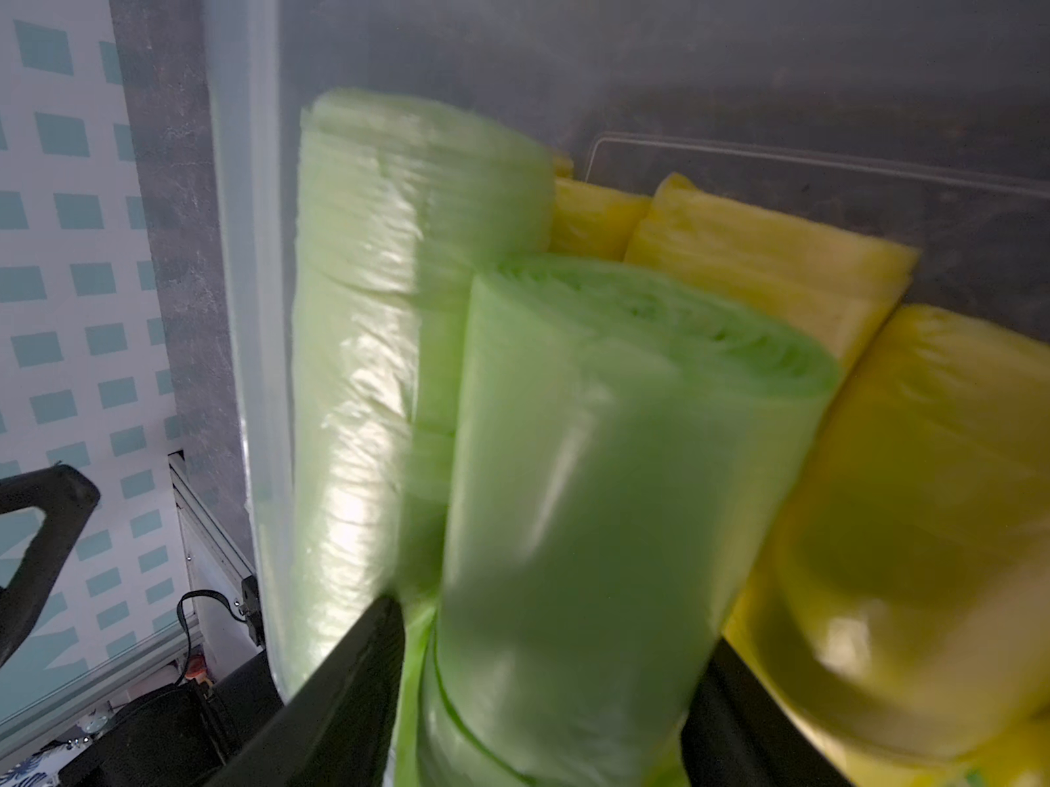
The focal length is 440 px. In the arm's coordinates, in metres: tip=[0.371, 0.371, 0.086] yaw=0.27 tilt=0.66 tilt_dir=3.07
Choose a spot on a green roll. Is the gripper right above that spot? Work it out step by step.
Green roll: pixel (424, 187)
Where the gripper would land: (656, 489)
Gap right in the picture: about -0.009 m
Gap up in the picture: about 0.082 m
Picture right, in the arm's axes = (cos(yaw), sin(yaw)) = (cos(0.27), sin(0.27)) = (0.964, 0.267)
Picture up, in the arm's axes = (-sin(yaw), cos(yaw)) = (-0.267, 0.964)
Move = gap right * picture right + gap up * picture up = -0.009 * (0.964, 0.267) + 0.082 * (-0.267, 0.964) = (-0.031, 0.077) m
New position = tip + move = (0.371, 0.371) + (-0.031, 0.077) = (0.340, 0.448) m
Distance to move = sqrt((-0.031)^2 + 0.077^2) = 0.083 m
Lined up (within 0.02 m)? 0.083 >= 0.02, so no
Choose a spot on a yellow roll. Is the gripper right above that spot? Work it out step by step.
Yellow roll: pixel (822, 277)
Where the gripper would land: (656, 489)
Gap right in the picture: about 0.041 m
Gap up in the picture: about 0.071 m
Picture right, in the arm's axes = (cos(yaw), sin(yaw)) = (cos(0.27), sin(0.27)) = (0.964, 0.267)
Picture up, in the arm's axes = (-sin(yaw), cos(yaw)) = (-0.267, 0.964)
Move = gap right * picture right + gap up * picture up = 0.041 * (0.964, 0.267) + 0.071 * (-0.267, 0.964) = (0.021, 0.079) m
New position = tip + move = (0.371, 0.371) + (0.021, 0.079) = (0.392, 0.450) m
Distance to move = sqrt(0.021^2 + 0.079^2) = 0.082 m
Lined up (within 0.02 m)? 0.082 >= 0.02, so no
